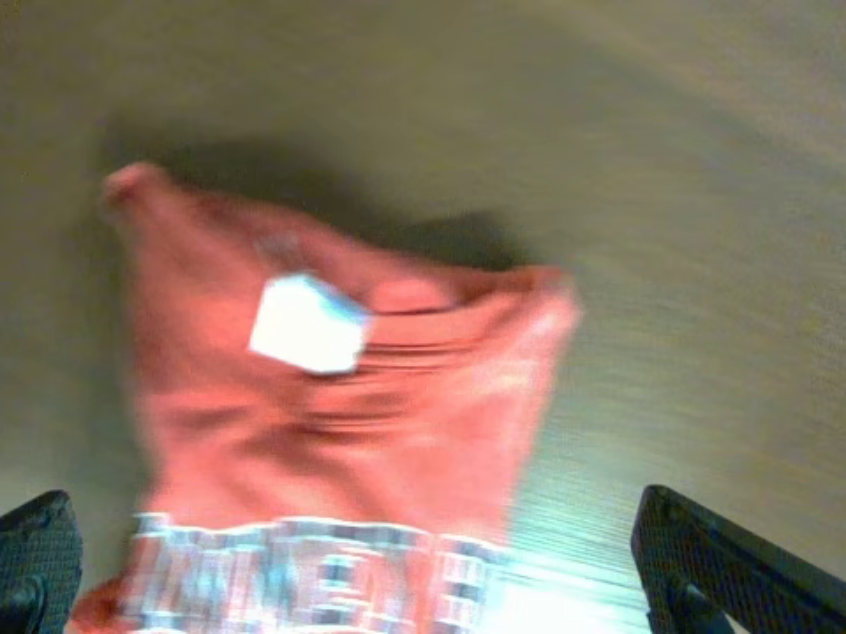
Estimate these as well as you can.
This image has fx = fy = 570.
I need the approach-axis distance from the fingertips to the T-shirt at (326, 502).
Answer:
95 mm.
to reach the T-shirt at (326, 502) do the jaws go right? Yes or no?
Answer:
No.
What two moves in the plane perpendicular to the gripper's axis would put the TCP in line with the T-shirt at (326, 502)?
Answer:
Left 12 mm, down 88 mm.
